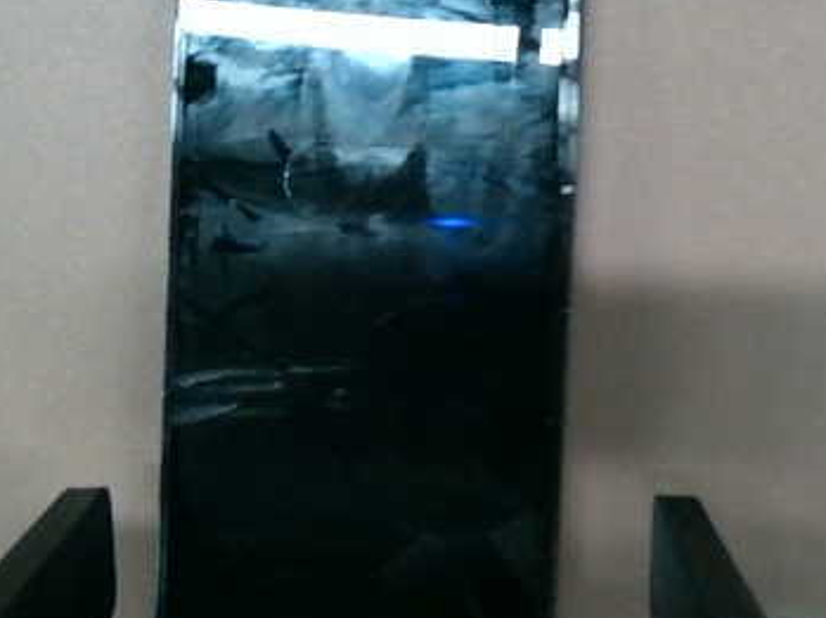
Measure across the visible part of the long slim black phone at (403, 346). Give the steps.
Real span ≈ 7.0 cm
Edge pixels: (168, 339), (563, 351)
Span in pixels = sqrt((563 - 168)^2 + (351 - 339)^2) = 395 px
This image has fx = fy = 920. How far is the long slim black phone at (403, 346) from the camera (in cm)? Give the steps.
Depth = focal length * real span / span in pixels = 920 * 7.0 / 395 = 16.3 cm
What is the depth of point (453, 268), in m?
0.161
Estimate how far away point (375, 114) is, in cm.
16.0
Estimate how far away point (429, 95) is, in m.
0.160
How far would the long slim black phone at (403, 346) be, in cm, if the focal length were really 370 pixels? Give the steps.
Depth = focal length * real span / span in pixels = 370 * 7.0 / 395 = 6.6 cm
